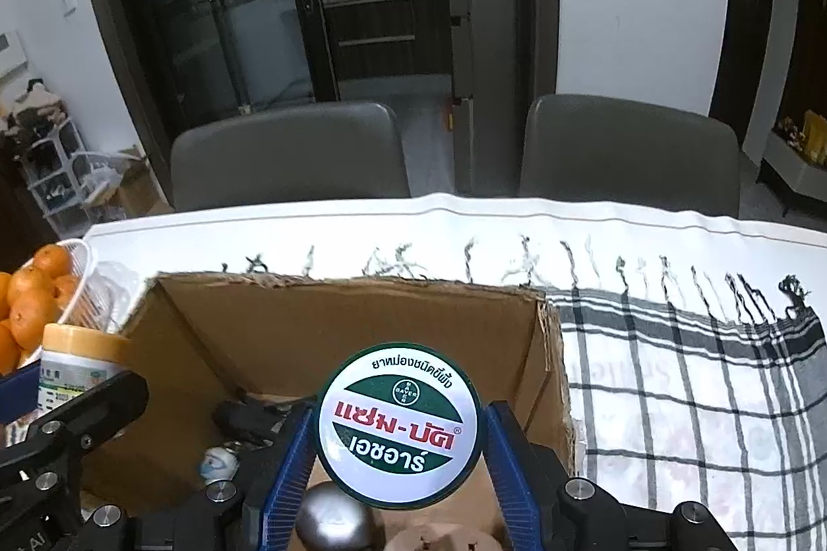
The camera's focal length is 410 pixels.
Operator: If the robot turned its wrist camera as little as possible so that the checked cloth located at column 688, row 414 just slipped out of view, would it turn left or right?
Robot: left
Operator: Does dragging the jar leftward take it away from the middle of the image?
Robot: yes
